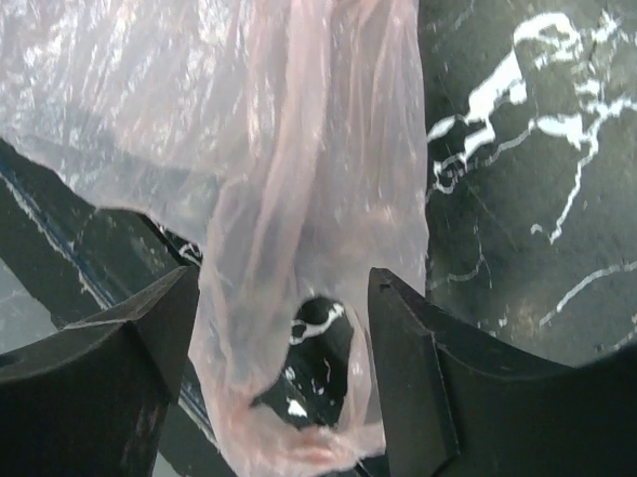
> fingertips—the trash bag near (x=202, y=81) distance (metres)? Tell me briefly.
The trash bag lies roughly 0.127 m from the fingertips.
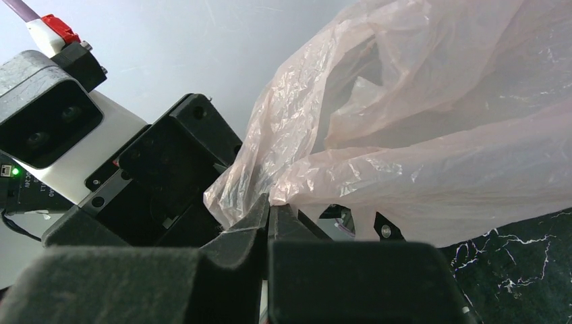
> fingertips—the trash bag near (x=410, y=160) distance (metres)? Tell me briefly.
The trash bag lies roughly 0.068 m from the fingertips.
